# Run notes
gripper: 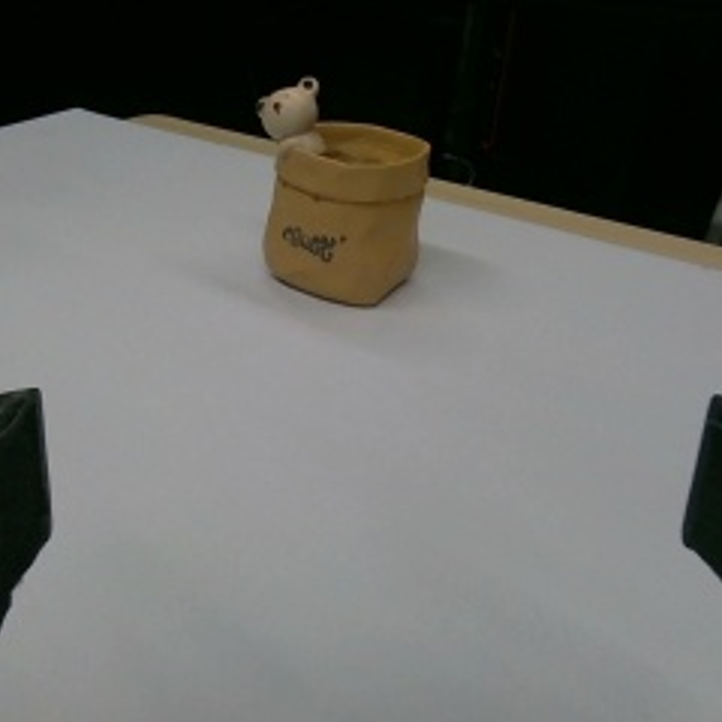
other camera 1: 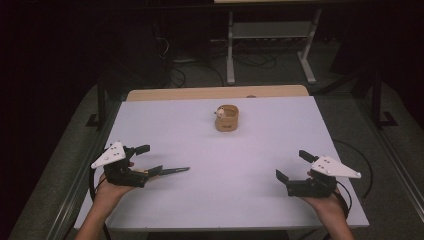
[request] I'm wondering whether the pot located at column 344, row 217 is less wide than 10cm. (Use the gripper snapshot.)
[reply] yes
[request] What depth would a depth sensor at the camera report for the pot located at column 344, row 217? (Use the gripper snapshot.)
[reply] 32.0cm
